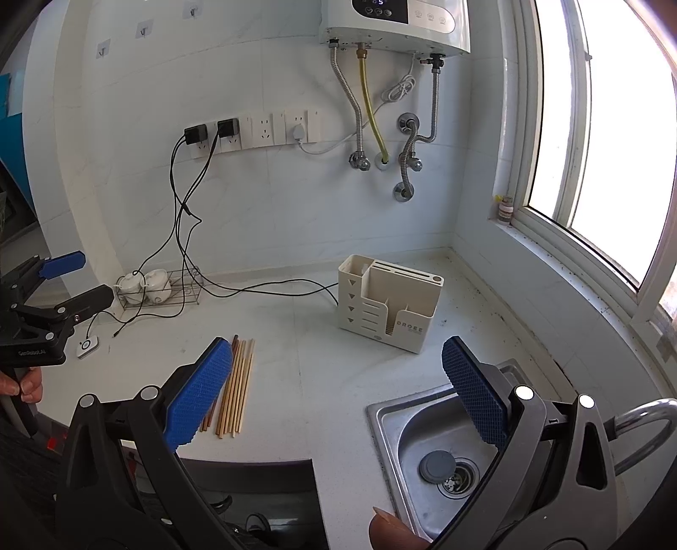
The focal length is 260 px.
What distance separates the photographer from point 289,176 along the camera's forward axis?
0.659m

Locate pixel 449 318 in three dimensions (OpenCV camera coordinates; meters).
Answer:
(0.301, 0.133, 0.639)

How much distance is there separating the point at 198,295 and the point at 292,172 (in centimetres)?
47.3

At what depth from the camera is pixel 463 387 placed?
87 mm

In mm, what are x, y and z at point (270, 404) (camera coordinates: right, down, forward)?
(-131, 267, 447)

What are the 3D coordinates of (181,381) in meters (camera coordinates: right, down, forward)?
(-0.054, 0.040, 0.072)

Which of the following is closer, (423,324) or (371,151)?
(423,324)

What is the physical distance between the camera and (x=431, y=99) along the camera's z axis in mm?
589

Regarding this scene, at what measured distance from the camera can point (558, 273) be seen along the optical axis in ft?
1.403

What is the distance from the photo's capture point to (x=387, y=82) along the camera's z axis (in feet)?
1.800

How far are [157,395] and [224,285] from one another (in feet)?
2.565

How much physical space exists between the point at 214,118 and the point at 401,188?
0.557 metres

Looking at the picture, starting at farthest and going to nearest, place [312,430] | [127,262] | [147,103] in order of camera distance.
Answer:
[127,262] > [147,103] > [312,430]

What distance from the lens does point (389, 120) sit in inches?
24.19

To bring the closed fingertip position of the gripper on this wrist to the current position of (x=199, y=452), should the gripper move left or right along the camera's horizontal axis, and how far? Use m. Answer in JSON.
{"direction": "left", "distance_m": 0.255}

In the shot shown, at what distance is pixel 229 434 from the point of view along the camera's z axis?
384 millimetres

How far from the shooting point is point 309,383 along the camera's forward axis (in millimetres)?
493

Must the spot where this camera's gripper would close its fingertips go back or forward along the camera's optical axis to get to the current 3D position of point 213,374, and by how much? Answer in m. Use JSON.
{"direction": "back", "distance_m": 0.040}

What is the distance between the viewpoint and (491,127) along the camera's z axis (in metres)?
0.554

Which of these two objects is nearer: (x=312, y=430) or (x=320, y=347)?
(x=312, y=430)

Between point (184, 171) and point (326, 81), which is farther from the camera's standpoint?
point (184, 171)

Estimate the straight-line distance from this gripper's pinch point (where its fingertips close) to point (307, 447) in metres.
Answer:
0.374

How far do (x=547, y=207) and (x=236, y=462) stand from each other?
925 millimetres

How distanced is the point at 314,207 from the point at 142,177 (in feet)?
1.736

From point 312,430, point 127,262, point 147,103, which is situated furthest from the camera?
point 127,262

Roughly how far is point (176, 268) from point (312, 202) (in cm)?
49.4

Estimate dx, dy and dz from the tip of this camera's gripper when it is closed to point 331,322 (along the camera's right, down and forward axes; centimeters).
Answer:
(-1.4, 10.0, 51.6)
